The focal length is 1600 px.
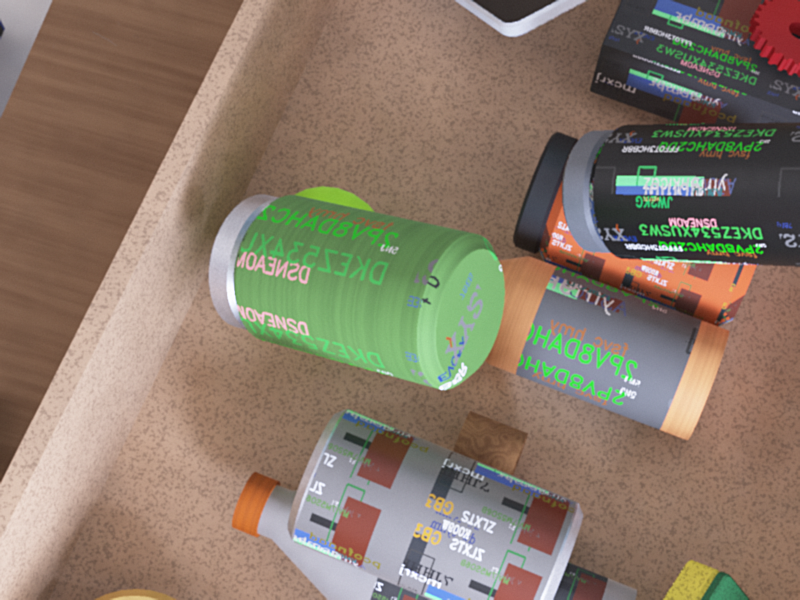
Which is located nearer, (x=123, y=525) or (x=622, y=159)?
(x=622, y=159)

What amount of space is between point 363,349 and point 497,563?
0.112 meters

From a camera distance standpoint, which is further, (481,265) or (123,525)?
(123,525)

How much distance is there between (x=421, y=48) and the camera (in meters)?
0.926

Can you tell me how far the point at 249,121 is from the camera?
0.852 m

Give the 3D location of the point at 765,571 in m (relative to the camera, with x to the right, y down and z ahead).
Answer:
(0.187, 0.139, 0.821)

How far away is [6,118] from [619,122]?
349 mm

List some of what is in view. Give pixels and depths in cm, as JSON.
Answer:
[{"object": "cylinder", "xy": [491, 442], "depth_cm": 81.5}]

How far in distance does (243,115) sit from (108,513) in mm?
219

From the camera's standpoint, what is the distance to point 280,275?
733 mm

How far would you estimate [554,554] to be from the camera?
0.697 m

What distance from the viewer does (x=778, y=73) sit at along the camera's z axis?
0.860 meters

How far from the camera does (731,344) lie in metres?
0.863

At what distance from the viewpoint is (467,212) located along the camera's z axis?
89.1cm

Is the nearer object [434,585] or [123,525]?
[434,585]

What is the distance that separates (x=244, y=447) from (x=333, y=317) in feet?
0.500

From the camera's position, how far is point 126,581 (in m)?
0.821

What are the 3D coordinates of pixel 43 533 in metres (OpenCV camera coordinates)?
(-0.171, 0.112, 0.769)
